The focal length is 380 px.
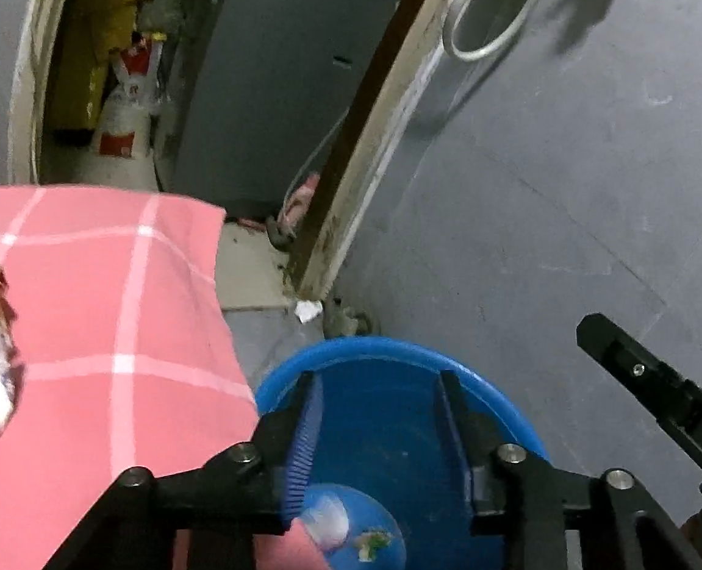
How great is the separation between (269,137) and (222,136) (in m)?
0.143

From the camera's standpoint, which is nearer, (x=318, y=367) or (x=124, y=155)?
(x=318, y=367)

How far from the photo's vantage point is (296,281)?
1.035 m

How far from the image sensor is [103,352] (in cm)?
13.7

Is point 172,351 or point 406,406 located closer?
point 172,351

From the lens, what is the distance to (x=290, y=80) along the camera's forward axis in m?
0.924

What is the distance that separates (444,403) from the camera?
103 mm

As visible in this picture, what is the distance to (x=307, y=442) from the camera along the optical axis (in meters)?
0.093

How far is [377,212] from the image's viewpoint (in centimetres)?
89.3

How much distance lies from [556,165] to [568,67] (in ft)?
0.647

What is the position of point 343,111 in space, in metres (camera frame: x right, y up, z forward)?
(-0.030, 0.537, 1.077)

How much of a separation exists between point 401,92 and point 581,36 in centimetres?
39.5

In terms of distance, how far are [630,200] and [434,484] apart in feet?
1.674

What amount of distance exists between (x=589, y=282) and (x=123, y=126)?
1574 mm

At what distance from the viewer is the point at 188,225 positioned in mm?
252

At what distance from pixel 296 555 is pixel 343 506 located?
40.1 centimetres

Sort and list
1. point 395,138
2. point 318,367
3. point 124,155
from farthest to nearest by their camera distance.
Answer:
point 124,155, point 395,138, point 318,367

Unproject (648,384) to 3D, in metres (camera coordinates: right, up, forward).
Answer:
(0.116, -0.040, 0.109)

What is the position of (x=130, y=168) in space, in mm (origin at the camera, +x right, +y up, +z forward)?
(-850, 441, 1205)

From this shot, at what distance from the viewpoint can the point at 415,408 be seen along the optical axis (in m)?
0.393

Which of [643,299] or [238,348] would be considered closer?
[643,299]

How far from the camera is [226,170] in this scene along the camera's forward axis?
102.3 cm

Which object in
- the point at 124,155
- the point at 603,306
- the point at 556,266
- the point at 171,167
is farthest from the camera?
the point at 124,155
